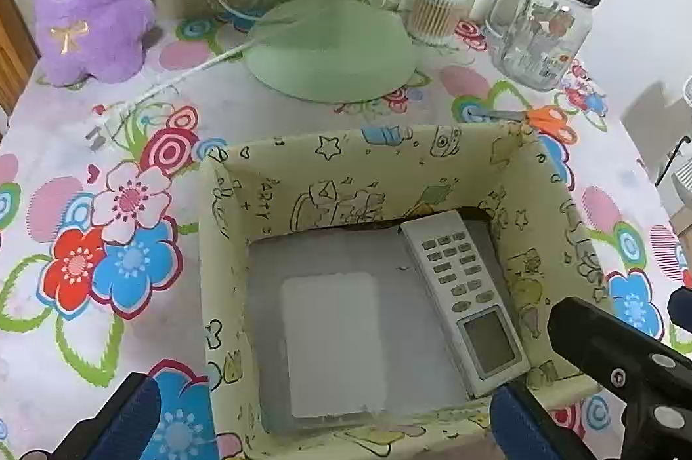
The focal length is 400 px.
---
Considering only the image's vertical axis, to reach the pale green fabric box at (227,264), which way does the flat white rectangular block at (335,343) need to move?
Up
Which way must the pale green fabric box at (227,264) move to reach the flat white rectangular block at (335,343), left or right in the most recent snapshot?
Right
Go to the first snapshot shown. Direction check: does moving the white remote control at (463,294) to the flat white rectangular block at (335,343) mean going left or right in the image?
Left
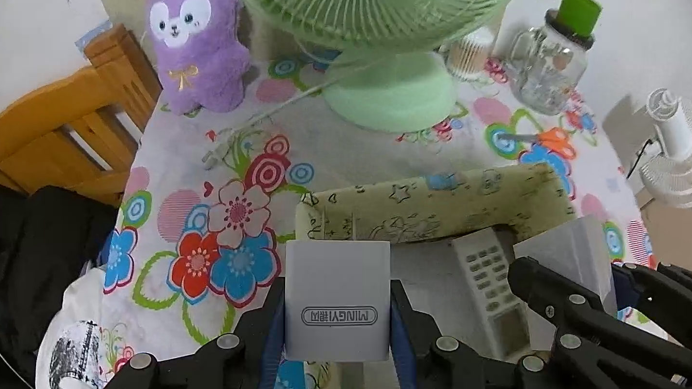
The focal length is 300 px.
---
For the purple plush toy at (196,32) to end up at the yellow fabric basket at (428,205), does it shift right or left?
Right
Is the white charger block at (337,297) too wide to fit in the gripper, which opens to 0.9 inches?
Yes
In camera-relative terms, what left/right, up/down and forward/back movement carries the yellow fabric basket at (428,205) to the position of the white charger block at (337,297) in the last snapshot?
Left by 2.5 inches, down by 1.3 inches and back by 3.7 inches
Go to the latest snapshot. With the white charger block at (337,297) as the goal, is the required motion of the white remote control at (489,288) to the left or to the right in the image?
Left
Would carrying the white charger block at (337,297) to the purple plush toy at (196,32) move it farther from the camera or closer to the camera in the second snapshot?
Farther
